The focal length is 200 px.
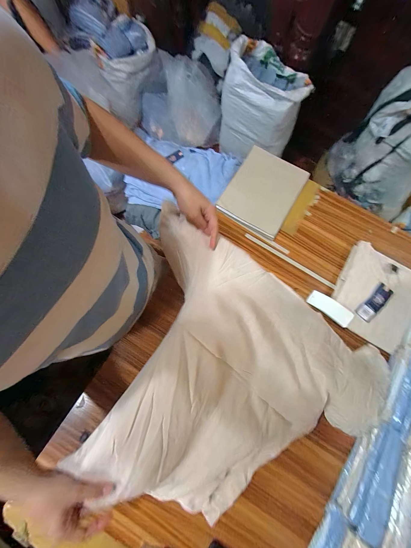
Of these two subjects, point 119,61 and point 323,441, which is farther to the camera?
point 119,61

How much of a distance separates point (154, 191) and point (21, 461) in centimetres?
88.7

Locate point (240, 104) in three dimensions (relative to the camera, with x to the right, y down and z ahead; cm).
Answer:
(19.0, -92.7, 109.0)

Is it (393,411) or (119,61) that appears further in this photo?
(119,61)

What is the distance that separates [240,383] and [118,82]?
6.253 ft

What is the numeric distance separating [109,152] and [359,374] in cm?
75.5

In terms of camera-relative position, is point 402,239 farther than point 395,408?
Yes

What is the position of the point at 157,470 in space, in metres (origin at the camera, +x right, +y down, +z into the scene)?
(-0.101, 0.411, 0.419)

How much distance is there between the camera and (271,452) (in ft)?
1.603

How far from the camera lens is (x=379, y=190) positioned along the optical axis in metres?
1.112

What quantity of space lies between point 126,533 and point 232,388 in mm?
409

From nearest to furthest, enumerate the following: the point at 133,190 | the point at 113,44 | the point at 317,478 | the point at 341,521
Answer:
1. the point at 341,521
2. the point at 317,478
3. the point at 133,190
4. the point at 113,44

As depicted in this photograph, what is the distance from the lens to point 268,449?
0.487 m

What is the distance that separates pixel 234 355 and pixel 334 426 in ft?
1.055

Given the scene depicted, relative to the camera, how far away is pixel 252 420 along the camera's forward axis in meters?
0.494

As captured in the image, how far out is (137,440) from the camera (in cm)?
41.2

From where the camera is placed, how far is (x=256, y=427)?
49.2 centimetres

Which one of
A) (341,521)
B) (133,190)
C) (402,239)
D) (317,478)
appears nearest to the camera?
(341,521)

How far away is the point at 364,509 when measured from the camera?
0.420 m

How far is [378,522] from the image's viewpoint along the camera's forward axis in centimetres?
39.3

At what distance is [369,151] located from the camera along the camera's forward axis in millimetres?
1088

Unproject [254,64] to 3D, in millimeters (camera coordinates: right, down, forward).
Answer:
(273, -1154, 1102)

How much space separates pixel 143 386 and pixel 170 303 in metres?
0.224
